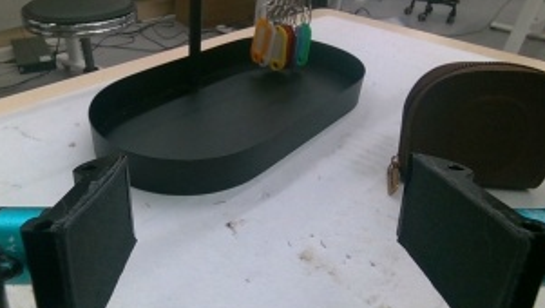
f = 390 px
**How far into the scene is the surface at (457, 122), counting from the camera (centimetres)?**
Approx. 28.2 centimetres.

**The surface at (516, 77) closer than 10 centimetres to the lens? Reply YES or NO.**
NO.

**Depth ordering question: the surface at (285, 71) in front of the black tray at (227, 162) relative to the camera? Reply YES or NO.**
NO.

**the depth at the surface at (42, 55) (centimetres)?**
Approx. 193.8 centimetres.

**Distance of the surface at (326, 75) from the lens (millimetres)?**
Approx. 461 millimetres.

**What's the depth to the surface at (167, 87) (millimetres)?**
Approx. 389 millimetres.

